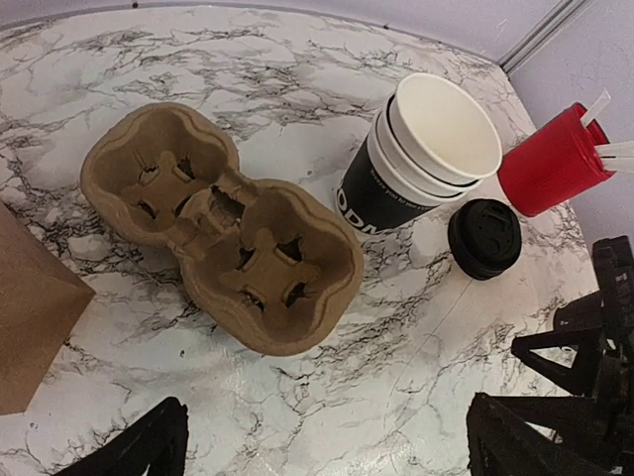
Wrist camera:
Camera view: the brown two-cup pulp carrier left or right of the gripper? left
What's the along-axis gap between the gripper tips and the brown two-cup pulp carrier in cm? Number only. 13.6
